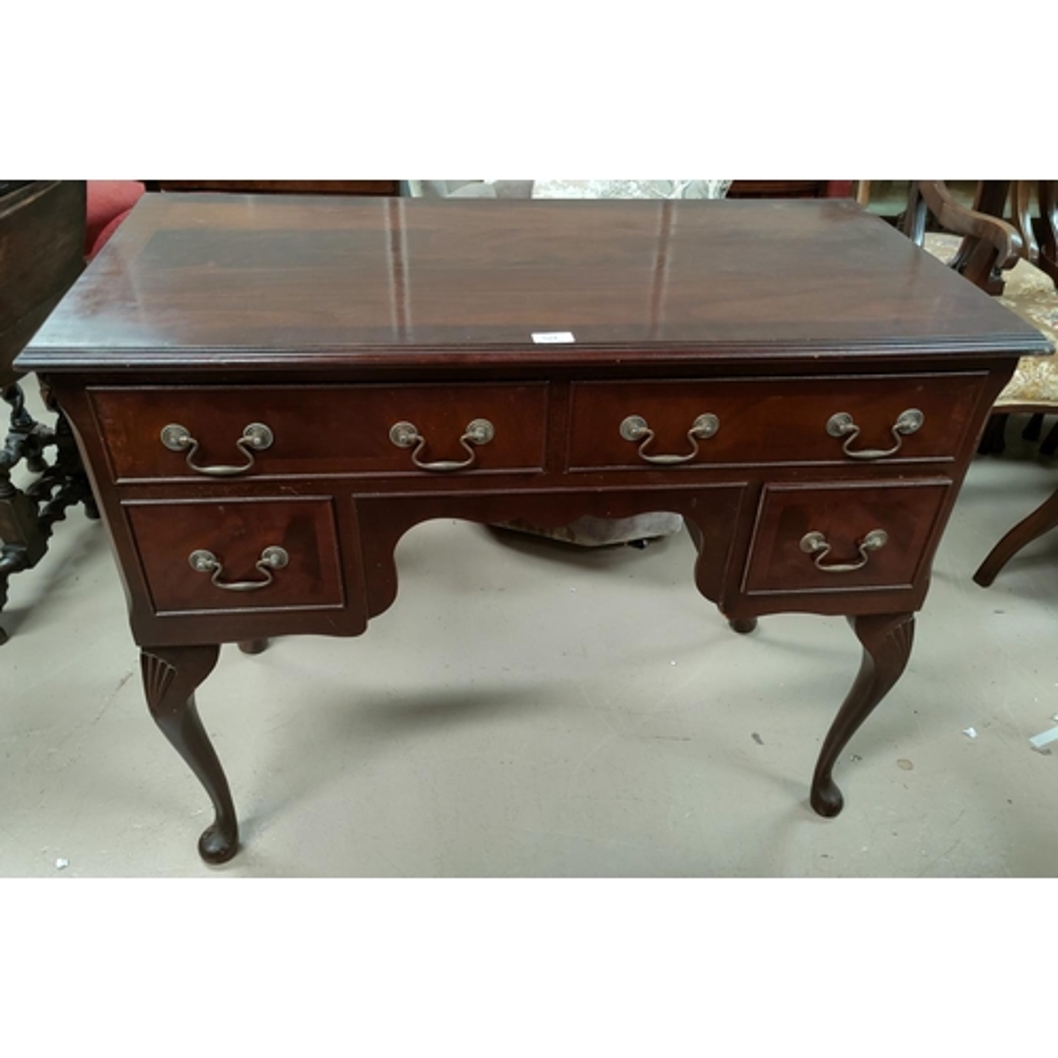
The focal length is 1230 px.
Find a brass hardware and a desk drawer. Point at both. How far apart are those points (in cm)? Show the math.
Brass hardware: at (244, 445), depth: about 125.0 cm
Desk drawer: at (320, 430), depth: about 125.7 cm
Difference across the image: about 7.8 cm
Depth difference = 125.7 - 125.0 = 0.7 cm
Straight-line distance = sqrt(difference across the image^2 + depth difference^2) = sqrt(7.8^2 + 0.7^2) = 7.8 cm
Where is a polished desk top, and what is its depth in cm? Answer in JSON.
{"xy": [511, 288], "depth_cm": 135.8}
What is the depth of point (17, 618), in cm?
195.5
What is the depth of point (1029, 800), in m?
1.712
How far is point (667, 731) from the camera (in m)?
1.801
